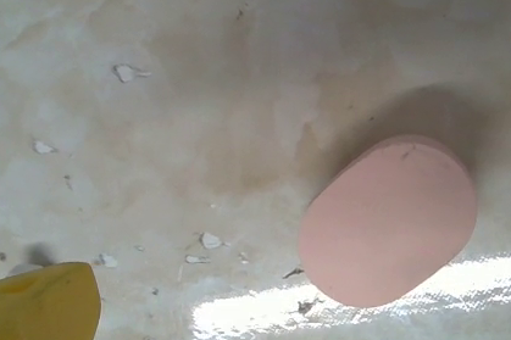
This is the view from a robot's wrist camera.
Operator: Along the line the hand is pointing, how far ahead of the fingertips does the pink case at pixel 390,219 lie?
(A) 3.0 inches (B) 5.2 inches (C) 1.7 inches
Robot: C
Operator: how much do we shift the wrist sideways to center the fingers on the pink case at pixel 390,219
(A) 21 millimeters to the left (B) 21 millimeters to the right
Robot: B
